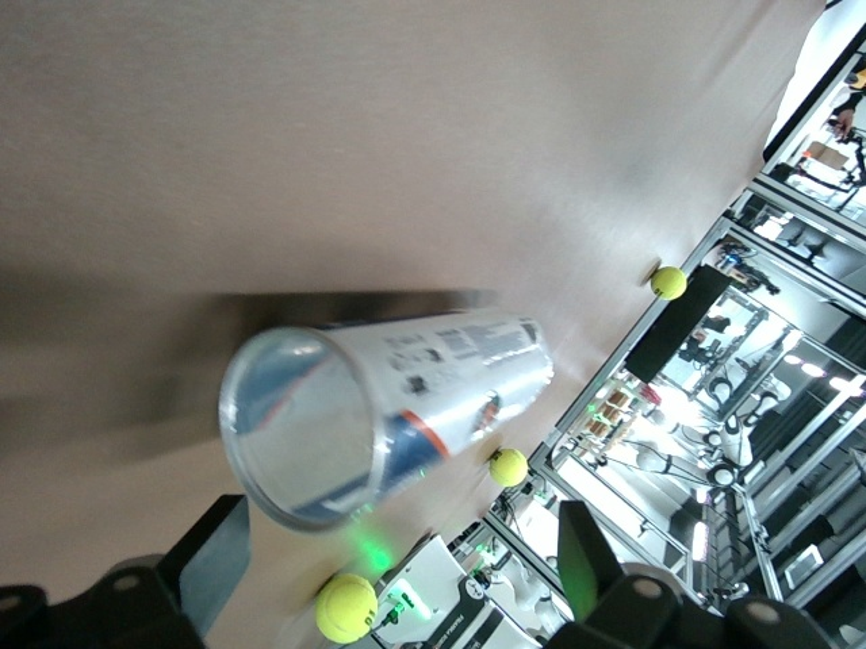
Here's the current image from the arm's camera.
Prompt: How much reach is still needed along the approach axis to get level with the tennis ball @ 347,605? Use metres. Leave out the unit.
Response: 0.357

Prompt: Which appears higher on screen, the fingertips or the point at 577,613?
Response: The fingertips.

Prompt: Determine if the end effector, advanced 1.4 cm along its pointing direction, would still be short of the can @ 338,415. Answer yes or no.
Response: Yes.

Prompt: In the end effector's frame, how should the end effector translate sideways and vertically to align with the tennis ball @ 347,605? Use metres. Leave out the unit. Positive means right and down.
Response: -0.084, 0.256

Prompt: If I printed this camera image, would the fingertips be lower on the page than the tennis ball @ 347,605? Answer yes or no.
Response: No.

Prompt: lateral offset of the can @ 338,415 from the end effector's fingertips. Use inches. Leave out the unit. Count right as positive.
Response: -1.0

